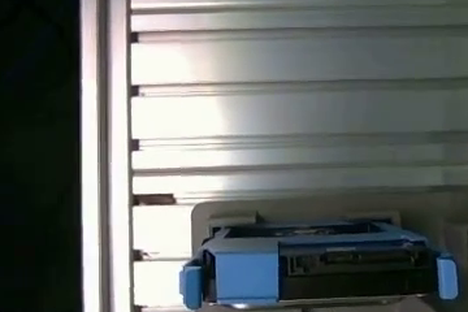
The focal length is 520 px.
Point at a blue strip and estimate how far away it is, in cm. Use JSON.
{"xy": [447, 271], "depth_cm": 20.9}
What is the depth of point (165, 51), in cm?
37.8
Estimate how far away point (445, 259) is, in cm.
21.0
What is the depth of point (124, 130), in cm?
37.4
